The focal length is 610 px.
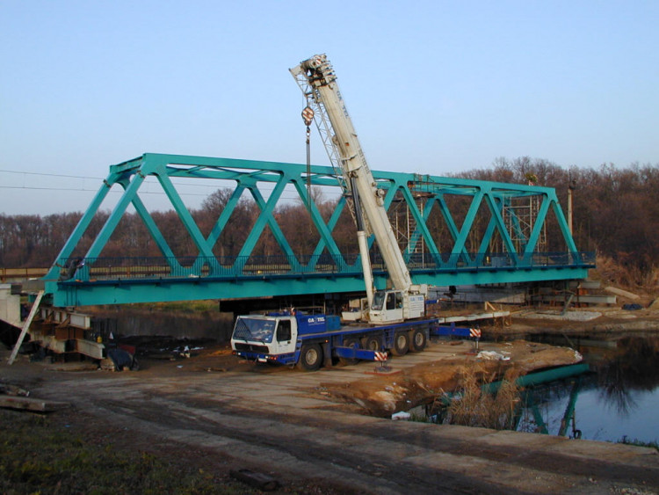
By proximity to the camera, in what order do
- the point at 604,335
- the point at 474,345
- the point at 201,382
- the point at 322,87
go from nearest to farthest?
the point at 201,382, the point at 322,87, the point at 474,345, the point at 604,335

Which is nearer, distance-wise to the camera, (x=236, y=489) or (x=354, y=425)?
(x=236, y=489)

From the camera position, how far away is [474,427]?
11906 millimetres

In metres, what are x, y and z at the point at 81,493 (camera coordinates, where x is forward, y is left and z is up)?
(6.91, 2.83, -2.81)

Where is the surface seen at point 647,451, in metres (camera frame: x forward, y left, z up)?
(9.99, -5.24, -3.36)

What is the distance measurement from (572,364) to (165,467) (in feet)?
68.9

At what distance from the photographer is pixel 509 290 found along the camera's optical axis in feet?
148

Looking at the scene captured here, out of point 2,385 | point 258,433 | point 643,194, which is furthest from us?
point 643,194

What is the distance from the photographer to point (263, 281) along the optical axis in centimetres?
2461

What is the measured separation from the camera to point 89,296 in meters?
20.4

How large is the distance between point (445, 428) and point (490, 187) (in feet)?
87.6

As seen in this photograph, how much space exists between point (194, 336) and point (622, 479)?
30.6 m

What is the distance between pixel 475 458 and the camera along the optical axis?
31.1 feet

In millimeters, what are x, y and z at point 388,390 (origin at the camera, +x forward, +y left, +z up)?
(17219, -1687, -4073)

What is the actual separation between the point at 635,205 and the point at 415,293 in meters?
42.3

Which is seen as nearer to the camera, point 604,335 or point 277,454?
point 277,454

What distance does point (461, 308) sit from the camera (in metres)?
42.9

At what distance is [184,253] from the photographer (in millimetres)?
66125

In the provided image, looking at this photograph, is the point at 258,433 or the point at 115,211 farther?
the point at 115,211

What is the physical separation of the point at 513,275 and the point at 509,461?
28717mm

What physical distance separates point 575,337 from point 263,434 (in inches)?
1139

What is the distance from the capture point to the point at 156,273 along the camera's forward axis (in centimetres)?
2427

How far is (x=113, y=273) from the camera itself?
22.3m
